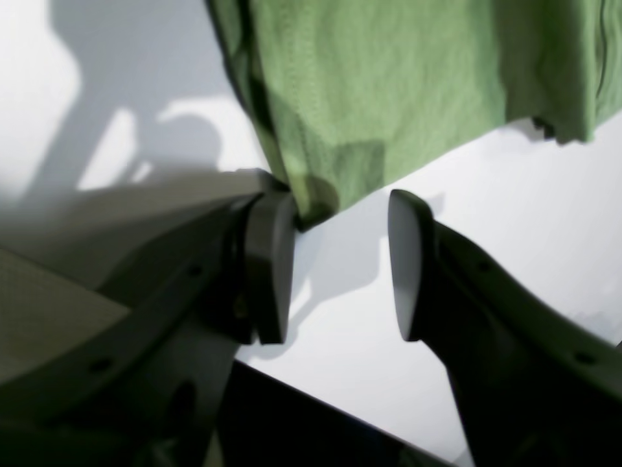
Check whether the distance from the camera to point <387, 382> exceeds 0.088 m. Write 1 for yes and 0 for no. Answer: 1
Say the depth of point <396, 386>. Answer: about 0.227 m
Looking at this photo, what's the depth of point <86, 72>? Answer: about 0.085 m
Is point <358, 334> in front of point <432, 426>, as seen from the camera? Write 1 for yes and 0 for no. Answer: 1
